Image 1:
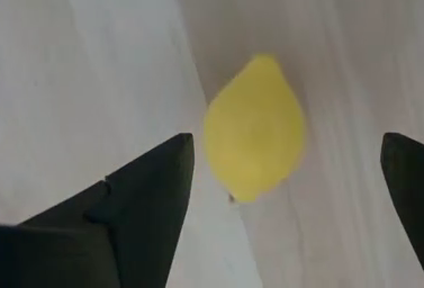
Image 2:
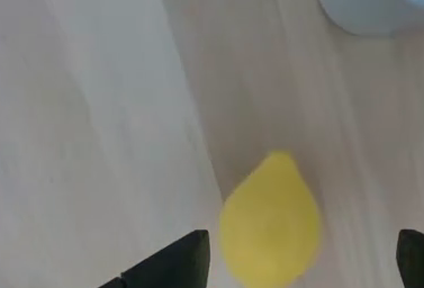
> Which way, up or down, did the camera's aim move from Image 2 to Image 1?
down
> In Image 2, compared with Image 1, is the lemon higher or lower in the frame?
lower
